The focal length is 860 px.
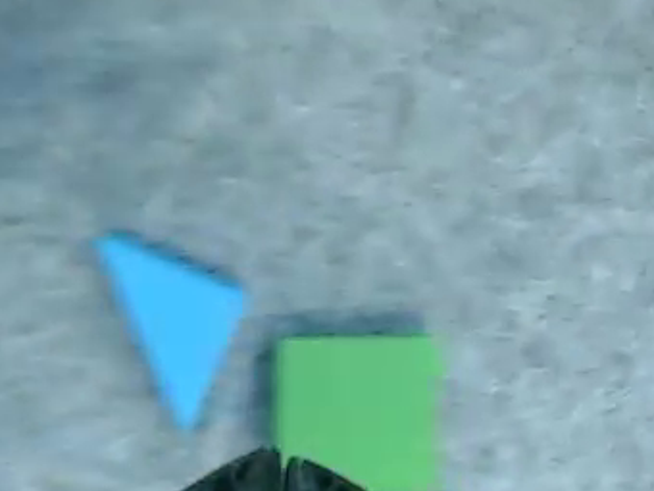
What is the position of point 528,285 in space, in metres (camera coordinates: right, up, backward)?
(0.048, -0.010, -0.207)

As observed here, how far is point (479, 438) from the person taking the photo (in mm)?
211

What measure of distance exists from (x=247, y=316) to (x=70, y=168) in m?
0.052

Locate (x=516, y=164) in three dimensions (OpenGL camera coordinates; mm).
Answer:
(44, 19, -202)

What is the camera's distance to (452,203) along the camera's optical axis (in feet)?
0.666

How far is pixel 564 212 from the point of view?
20.5cm

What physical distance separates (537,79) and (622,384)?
3.02 inches

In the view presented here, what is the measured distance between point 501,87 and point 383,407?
7.7 centimetres

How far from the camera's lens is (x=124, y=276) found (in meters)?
0.192

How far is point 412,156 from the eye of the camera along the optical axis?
201 millimetres

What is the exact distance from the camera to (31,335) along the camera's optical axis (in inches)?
7.93

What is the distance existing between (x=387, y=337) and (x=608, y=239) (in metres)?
0.058

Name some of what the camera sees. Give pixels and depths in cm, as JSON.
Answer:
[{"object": "green square", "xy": [358, 411], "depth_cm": 19.5}]

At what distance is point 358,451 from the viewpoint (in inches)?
7.60

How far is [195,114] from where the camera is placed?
19.7 cm
